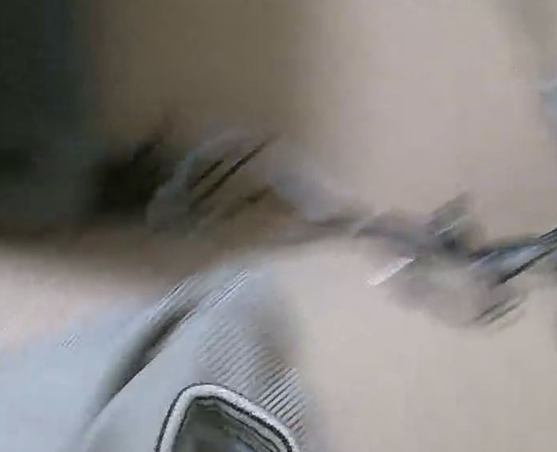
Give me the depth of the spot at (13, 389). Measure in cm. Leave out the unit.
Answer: 29.7
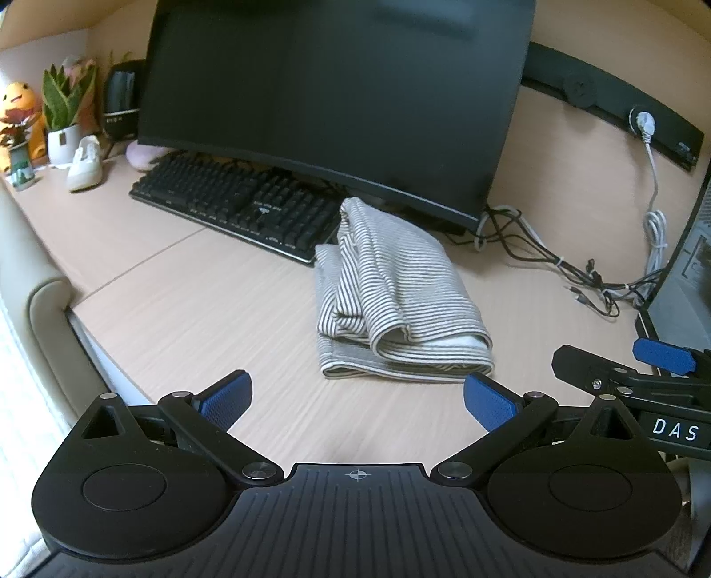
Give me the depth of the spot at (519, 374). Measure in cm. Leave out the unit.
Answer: 33.2
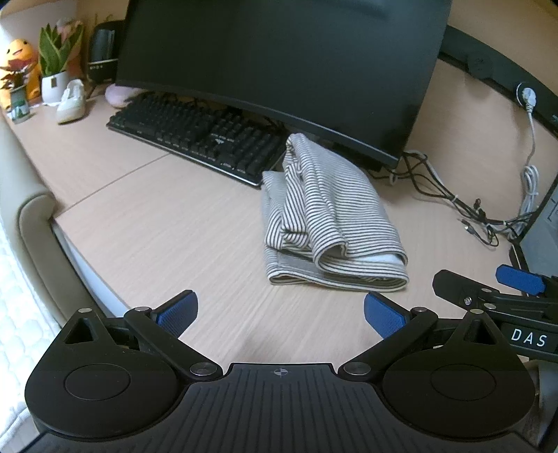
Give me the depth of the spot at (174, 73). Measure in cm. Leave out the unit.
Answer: 45.4
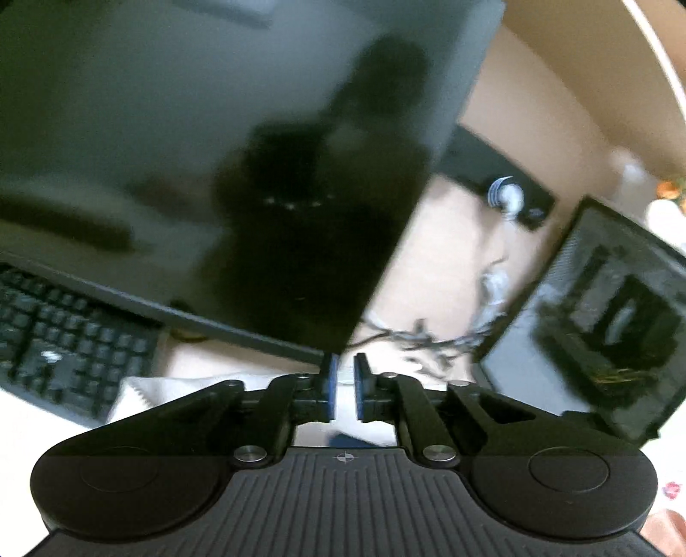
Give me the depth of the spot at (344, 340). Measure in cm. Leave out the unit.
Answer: 30.8
